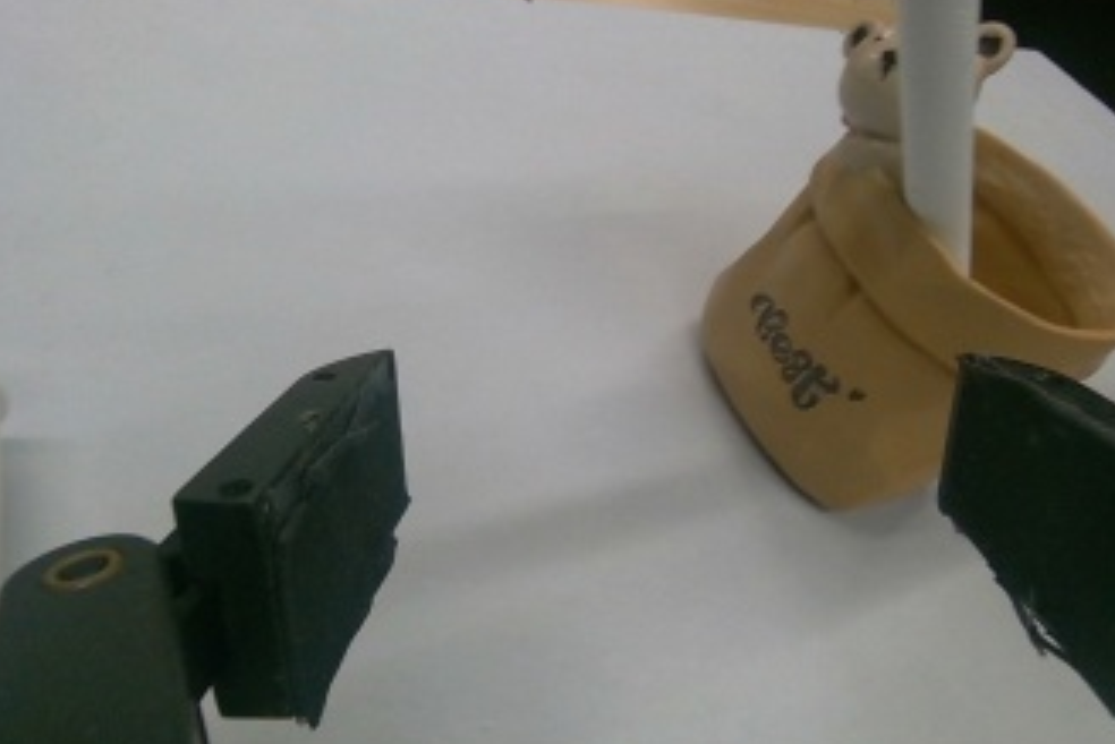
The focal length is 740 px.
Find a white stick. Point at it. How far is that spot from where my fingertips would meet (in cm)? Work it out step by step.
Where the fingertips would meet: pixel (664, 397), depth ≈ 11.2 cm
White stick: pixel (946, 168), depth ≈ 14.0 cm
Ahead = object depth - fingertip depth = 14.0 - 11.2 = 2.8 cm
Right of the fingertips ≈ 5.7 cm
Down from the fingertips ≈ -4.3 cm
Distance = sqrt(ahead^2 + right^2 + down^2) = sqrt(2.8^2 + 5.7^2 + (-4.3)^2) = 7.7 cm
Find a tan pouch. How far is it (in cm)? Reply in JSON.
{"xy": [844, 310], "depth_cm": 16.5}
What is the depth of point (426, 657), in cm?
14.3
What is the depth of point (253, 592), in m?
0.07
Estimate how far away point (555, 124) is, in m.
0.27
